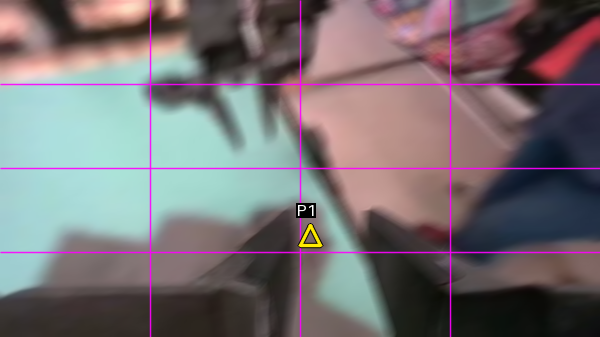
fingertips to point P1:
15.2 inches
